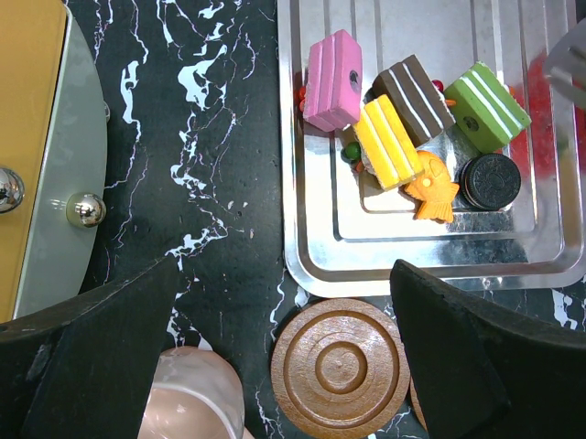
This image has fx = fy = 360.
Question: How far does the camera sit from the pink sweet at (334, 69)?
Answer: 10.1 inches

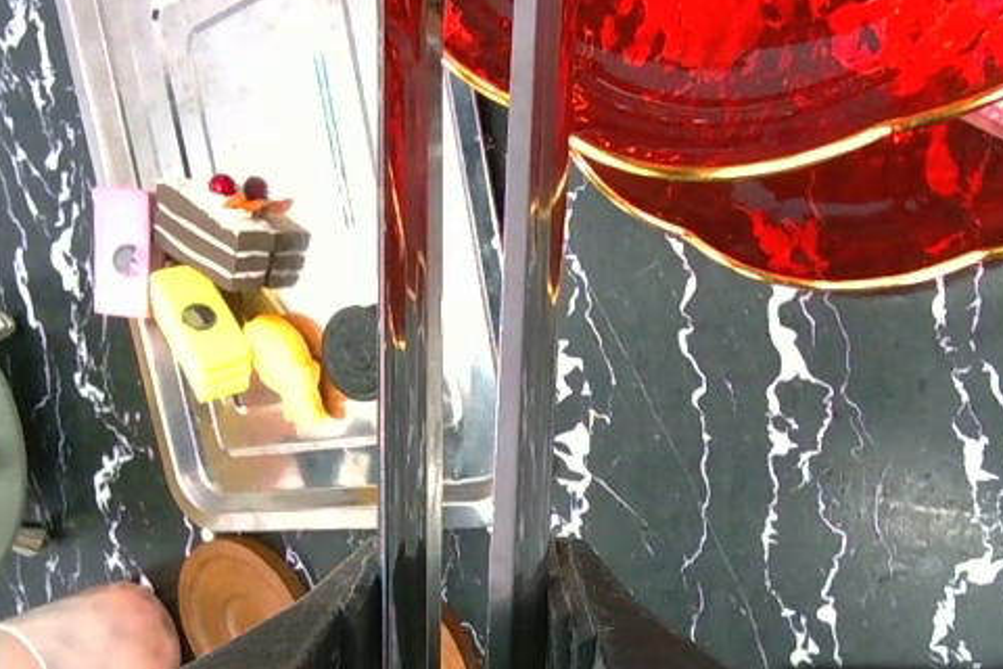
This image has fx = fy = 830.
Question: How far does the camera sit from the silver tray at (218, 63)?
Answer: 16.2 inches

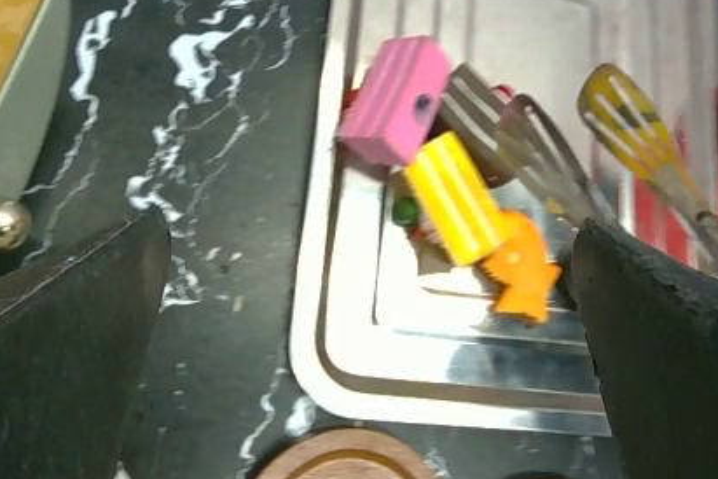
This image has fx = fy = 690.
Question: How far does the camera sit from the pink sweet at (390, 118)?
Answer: 13.3 inches

